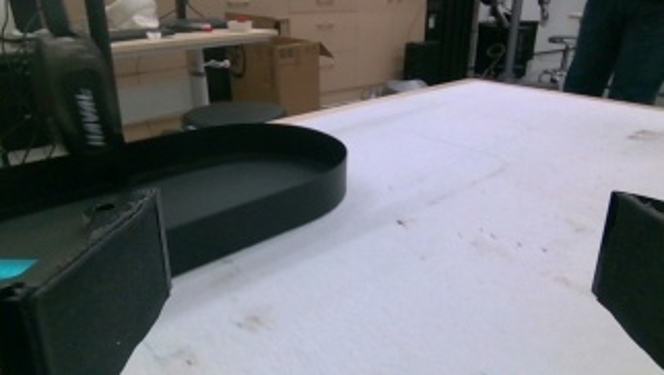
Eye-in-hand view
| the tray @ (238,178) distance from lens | 0.37 metres |
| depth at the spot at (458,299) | 0.23 metres |
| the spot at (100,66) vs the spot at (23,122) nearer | the spot at (100,66) |
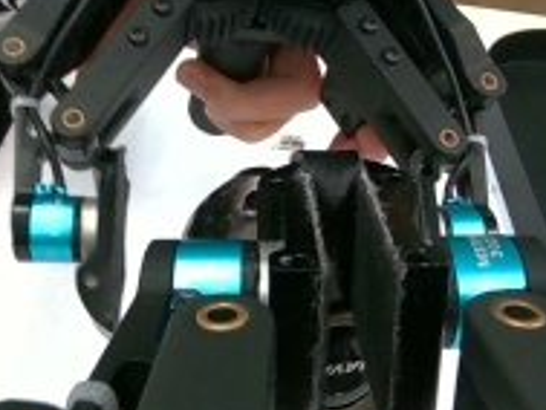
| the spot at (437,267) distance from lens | 0.08 metres |
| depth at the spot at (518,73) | 0.48 metres |
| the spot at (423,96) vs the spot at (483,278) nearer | the spot at (483,278) |
